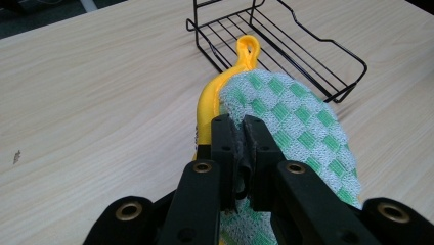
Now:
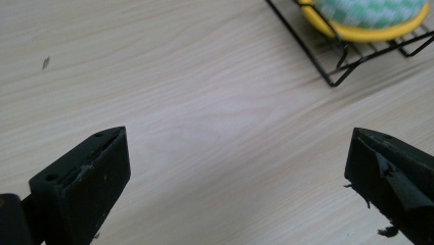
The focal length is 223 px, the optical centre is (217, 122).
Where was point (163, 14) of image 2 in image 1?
[125, 93]
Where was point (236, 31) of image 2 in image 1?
[193, 99]
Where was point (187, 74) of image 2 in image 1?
[153, 147]
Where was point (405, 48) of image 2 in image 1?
[335, 95]
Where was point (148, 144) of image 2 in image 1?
hidden
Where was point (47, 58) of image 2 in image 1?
[18, 152]
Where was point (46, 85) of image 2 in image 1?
[18, 179]
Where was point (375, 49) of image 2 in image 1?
hidden
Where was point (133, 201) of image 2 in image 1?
out of view
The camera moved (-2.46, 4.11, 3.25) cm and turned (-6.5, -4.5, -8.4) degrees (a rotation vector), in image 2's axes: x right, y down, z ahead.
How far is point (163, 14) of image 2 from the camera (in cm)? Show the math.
Same point in image 1: (125, 93)
Lens distortion: small
Corrected for the turn = (125, 93) rotated by (6.5, 4.5, 8.4) degrees = (150, 56)
Parallax in y = 56 − 14 = 42 px
Pixels from centre = 56 − 122 = -66 px
Depth = (focal length × move down − pixels from centre × move ahead) / parallax = (223 × 4.11 − (-66) × 3.25) / 42 = (916.53 − (-214.5)) / 42 = 1131.03 / 42 = 26.9 cm
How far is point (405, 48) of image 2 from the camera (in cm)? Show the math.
Same point in image 1: (335, 95)
Lens distortion: small
Corrected for the turn = (335, 95) rotated by (6.5, 4.5, 8.4) degrees = (365, 87)
Parallax in x = 365 − 405 = -40 px
Pixels from centre = 365 − 217 = 148 px
Depth = (focal length × move right − pixels from centre × move ahead) / parallax = (223 × (-2.46) − 148 × 3.25) / (-40) = (-548.58 − 481) / (-40) = -1029.58 / (-40) = 25.7 cm
